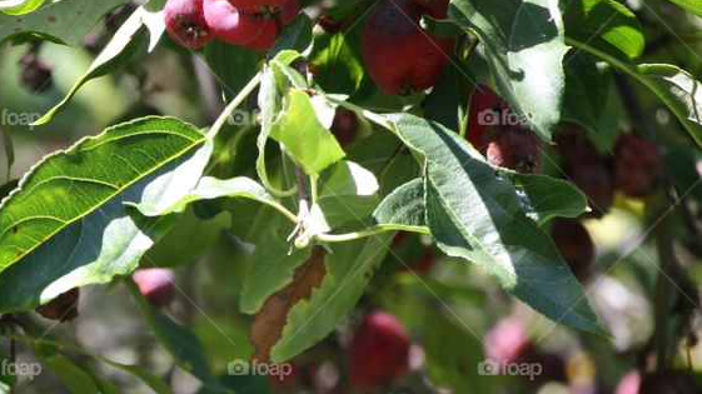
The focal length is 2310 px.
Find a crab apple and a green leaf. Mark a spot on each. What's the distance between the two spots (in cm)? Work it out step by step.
Crab apple: pixel (401, 48), depth ≈ 60.3 cm
Green leaf: pixel (85, 214), depth ≈ 57.6 cm
Gap across the image ≈ 9.3 cm
Depth gap = 60.3 − 57.6 = 2.7 cm
Distance = √(gap across the image² + depth gap²) = √(9.3² + 2.7²) = 9.7 cm
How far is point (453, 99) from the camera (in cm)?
61.7
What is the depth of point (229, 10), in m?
0.566
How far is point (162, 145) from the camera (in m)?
0.585
